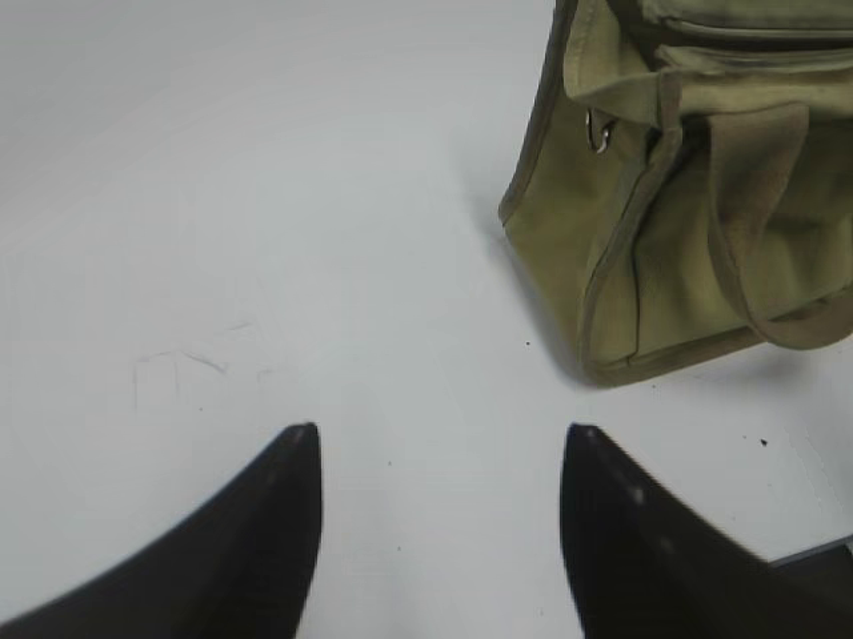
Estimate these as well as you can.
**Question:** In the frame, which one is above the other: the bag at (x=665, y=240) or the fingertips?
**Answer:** The bag at (x=665, y=240)

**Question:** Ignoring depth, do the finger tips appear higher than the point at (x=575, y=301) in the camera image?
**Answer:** No

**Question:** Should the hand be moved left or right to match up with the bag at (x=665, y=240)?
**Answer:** Right

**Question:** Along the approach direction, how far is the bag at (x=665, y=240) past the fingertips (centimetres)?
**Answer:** 18.6 centimetres

